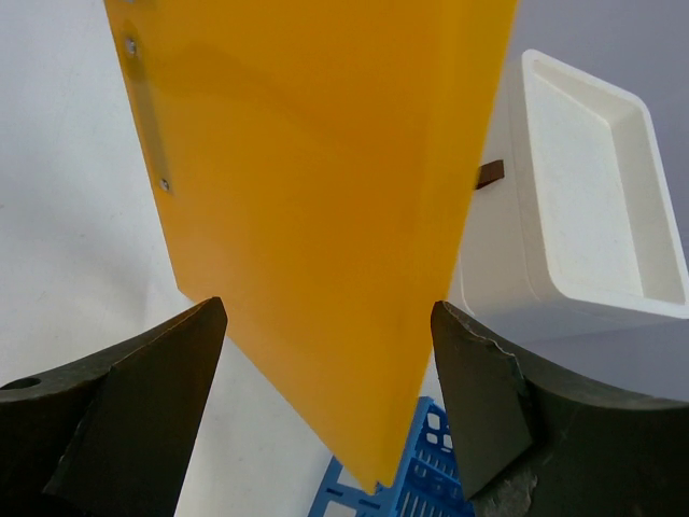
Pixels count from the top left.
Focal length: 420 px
- pixel [235, 478] camera depth: 41.1cm
- true distance pixel [235, 478] to pixel [338, 150]: 37.7cm
- pixel [460, 341] camera depth: 11.6cm
- additional distance pixel [71, 71] beyond pixel [338, 150]: 28.0cm
- range to pixel [70, 465]: 6.7cm
- pixel [643, 193] depth (from camera): 46.9cm
